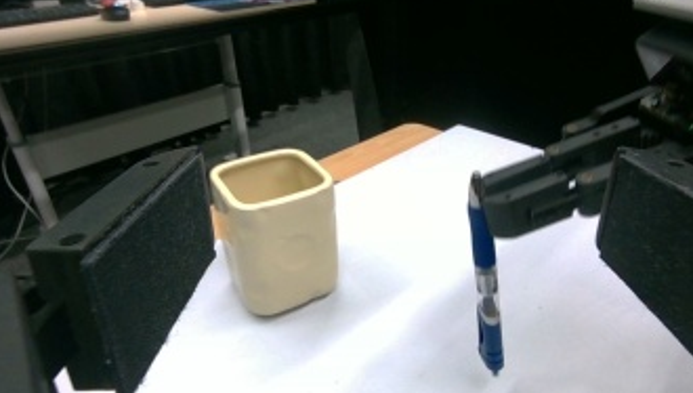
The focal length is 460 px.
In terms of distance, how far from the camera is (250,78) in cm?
234.4

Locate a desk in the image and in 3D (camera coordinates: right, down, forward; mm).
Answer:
(87, 32), at (-594, -376, 1072)

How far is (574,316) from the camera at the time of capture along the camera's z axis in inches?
13.85

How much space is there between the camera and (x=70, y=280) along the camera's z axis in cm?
6.6

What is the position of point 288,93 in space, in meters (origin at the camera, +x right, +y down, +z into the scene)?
(-0.317, -0.571, 2.547)

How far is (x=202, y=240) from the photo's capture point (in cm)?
10.1

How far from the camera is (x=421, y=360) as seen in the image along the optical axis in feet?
1.080

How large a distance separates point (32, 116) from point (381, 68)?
1.268 metres

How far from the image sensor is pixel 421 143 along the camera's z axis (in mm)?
659

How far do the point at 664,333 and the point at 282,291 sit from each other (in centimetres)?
29.1

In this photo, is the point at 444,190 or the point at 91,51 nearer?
the point at 444,190

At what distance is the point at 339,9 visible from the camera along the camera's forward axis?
1409mm

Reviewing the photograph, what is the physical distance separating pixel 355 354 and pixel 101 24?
117.8 cm

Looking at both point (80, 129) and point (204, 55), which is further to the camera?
point (204, 55)

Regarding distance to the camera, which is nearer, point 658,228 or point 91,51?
point 658,228

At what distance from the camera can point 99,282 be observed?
6.7 centimetres

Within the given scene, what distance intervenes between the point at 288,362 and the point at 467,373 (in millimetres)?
128

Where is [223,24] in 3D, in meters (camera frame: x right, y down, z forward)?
(-0.318, -0.448, 1.197)

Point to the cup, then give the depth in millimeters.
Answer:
[276, 232], 329 millimeters
